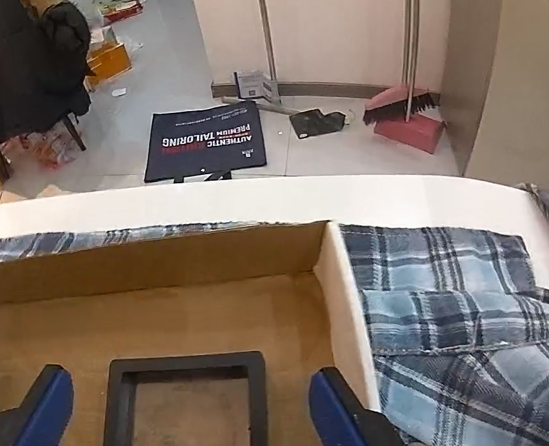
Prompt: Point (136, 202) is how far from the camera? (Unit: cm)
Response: Depth: 25.4 centimetres.

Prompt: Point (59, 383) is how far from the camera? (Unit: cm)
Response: Depth: 8.9 centimetres.

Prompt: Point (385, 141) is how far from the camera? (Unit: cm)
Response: Depth: 137.8 centimetres.

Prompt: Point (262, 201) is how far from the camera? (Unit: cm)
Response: Depth: 24.7 centimetres.

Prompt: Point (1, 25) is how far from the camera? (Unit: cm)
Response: Depth: 90.1 centimetres.

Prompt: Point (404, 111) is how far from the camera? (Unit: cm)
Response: Depth: 132.8 centimetres.

